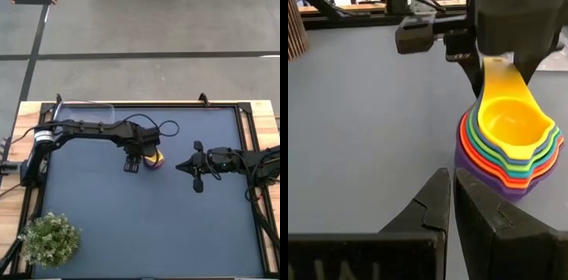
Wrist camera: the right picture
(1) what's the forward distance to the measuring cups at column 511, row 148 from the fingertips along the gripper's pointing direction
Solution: About 7.4 cm
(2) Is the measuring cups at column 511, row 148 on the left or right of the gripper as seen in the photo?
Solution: Right
